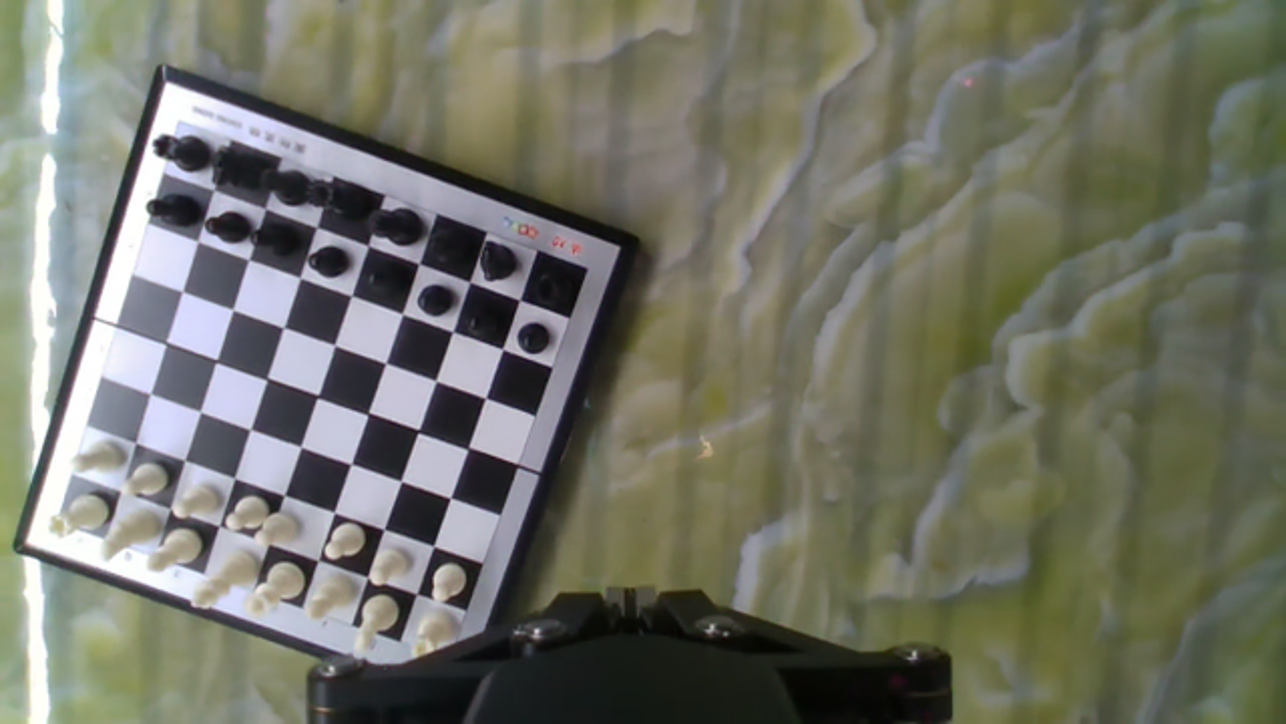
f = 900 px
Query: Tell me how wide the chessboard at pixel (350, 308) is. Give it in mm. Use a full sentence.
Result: In reality, the chessboard at pixel (350, 308) is 208 mm wide.
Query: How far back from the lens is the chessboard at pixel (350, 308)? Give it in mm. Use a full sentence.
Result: The range from the camera to the chessboard at pixel (350, 308) is 382 mm.
